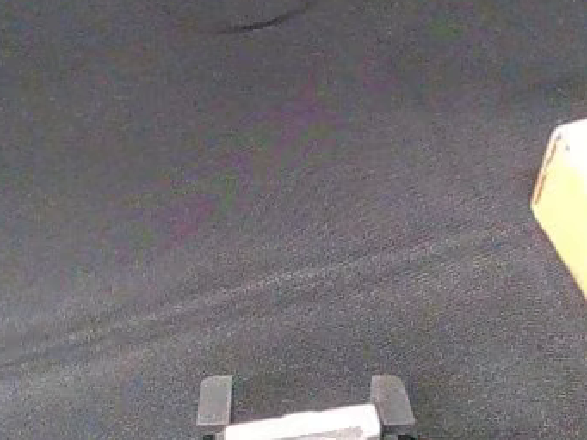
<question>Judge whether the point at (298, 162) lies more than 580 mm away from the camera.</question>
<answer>Nope.</answer>
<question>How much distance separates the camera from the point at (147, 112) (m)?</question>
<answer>0.27 m.</answer>
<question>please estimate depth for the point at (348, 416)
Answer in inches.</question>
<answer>6 in.</answer>
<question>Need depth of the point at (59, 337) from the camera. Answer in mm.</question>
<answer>221 mm.</answer>
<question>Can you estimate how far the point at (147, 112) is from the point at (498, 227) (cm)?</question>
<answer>14 cm.</answer>
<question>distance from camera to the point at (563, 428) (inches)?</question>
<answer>8 in.</answer>
